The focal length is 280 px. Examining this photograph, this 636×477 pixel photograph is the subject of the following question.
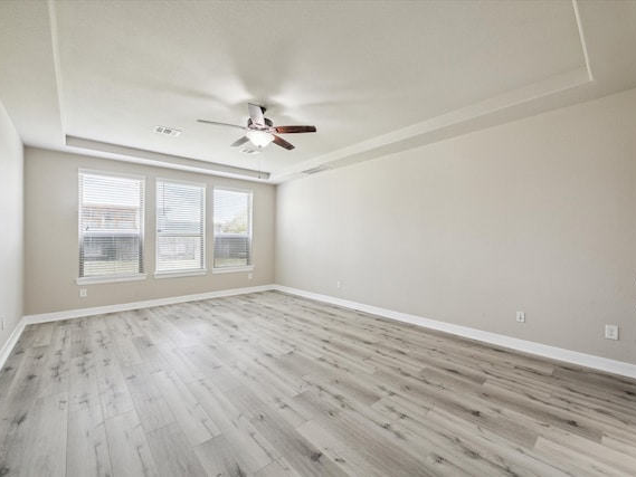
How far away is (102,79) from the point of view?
8.76 ft

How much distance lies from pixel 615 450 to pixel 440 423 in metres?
0.96

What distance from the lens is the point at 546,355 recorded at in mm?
2886

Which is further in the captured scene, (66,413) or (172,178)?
(172,178)

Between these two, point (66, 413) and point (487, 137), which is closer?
point (66, 413)

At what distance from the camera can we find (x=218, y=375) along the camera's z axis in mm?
2599

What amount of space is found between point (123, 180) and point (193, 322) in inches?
110

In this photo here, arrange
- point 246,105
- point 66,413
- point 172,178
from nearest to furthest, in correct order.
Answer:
point 66,413 → point 246,105 → point 172,178

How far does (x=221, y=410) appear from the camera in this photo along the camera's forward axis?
2077 mm

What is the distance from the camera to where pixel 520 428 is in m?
1.82

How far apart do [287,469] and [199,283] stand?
15.9ft

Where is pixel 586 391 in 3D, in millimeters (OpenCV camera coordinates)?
(2178, 1241, 2224)

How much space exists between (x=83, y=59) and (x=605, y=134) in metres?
4.60

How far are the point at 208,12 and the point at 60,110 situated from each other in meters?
2.23

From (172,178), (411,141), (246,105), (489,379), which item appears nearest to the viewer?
(489,379)

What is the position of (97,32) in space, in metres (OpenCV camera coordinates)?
(-1.55, -1.45, 2.07)

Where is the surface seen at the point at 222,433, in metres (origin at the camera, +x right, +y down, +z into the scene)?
(-0.60, 1.24, 1.83)

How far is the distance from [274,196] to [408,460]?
19.9 feet

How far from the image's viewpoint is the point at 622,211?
2485 millimetres

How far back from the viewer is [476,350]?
10.2ft

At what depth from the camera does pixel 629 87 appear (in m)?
2.40

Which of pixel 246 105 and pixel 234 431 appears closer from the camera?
pixel 234 431

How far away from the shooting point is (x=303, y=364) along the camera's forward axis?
2.81 meters
